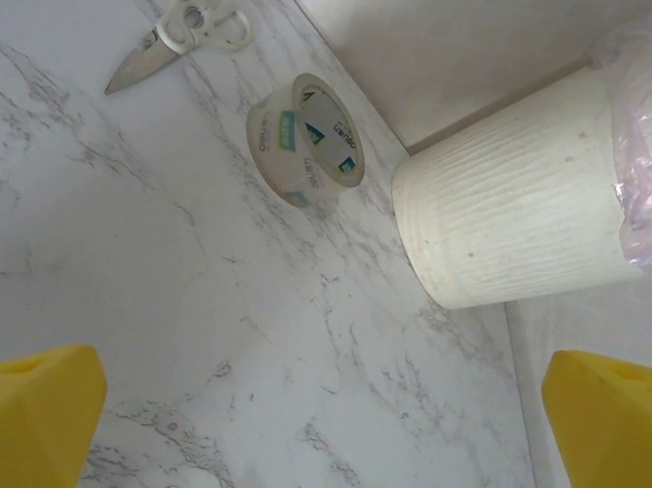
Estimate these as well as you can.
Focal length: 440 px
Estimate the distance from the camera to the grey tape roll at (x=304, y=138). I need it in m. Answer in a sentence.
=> In camera coordinates, the grey tape roll at (x=304, y=138) has a depth of 0.323 m.
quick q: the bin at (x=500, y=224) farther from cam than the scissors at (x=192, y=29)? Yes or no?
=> Yes.
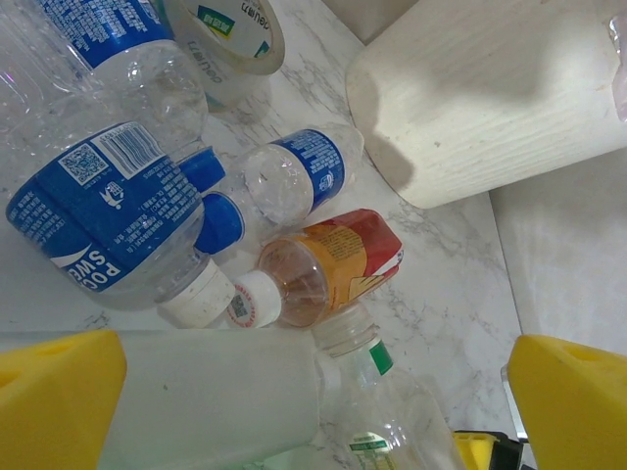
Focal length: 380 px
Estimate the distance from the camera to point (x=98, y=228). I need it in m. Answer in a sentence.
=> In camera coordinates, point (x=98, y=228) has a depth of 0.139 m.
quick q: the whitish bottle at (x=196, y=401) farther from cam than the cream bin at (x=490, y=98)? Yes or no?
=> No.
